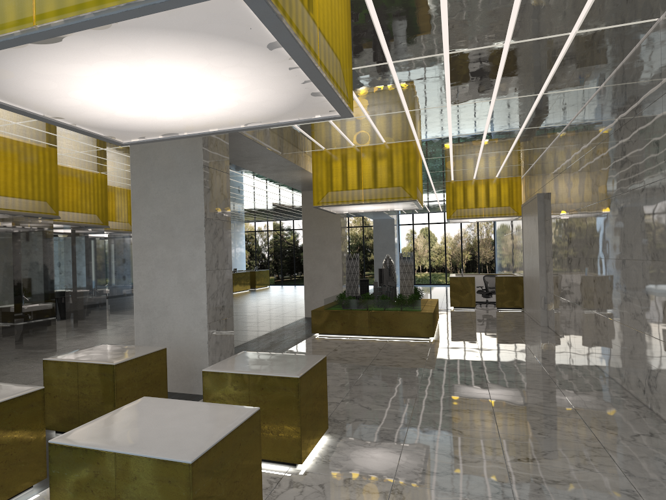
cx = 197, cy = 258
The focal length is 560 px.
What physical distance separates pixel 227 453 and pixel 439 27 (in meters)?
6.99

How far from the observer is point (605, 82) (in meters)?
11.0

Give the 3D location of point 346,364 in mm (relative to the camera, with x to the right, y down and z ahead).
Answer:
(3513, 2516, 13135)

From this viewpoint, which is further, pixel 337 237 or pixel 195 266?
pixel 337 237

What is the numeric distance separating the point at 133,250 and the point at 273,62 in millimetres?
7141

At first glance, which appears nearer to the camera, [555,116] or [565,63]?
[565,63]

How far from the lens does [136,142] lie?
7260 millimetres

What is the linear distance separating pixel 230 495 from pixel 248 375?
2.42 m

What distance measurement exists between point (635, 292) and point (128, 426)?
9.42 meters

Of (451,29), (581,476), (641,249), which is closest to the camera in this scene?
(581,476)

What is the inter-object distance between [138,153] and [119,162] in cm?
781

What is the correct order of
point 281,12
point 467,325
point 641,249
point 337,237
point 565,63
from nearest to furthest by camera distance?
1. point 281,12
2. point 641,249
3. point 565,63
4. point 467,325
5. point 337,237

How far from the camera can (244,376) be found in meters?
6.94

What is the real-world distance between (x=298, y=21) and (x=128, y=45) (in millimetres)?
1249

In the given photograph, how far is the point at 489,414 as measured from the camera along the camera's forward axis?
8.86 metres

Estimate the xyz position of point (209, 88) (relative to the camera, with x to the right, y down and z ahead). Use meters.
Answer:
(0.11, -1.56, 5.11)

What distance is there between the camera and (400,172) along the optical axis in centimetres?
1646

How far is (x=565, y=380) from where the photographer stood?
36.2 ft

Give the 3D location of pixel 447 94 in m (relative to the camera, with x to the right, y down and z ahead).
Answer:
(5.30, -3.48, 11.79)

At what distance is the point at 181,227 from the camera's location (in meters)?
10.7

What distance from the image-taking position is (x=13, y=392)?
20.2ft

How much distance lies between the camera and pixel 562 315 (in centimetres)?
1627

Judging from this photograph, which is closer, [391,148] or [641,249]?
[641,249]
